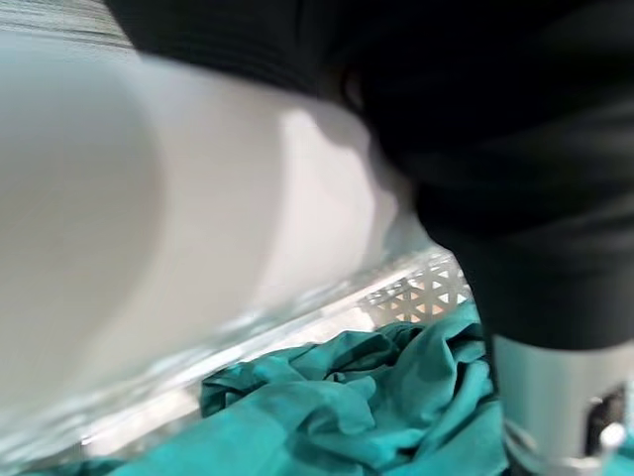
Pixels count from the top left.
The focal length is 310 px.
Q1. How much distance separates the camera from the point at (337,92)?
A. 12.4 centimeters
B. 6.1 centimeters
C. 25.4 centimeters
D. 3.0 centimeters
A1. B.

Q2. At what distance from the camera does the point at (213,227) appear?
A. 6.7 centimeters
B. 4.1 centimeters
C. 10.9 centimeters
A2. B.

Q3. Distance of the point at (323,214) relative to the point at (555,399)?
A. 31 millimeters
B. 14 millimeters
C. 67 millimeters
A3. C.

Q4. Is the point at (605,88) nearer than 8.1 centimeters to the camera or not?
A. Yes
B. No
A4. A.

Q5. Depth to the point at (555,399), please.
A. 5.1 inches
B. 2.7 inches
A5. B.

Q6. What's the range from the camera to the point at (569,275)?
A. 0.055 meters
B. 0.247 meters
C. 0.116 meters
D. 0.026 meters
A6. A.

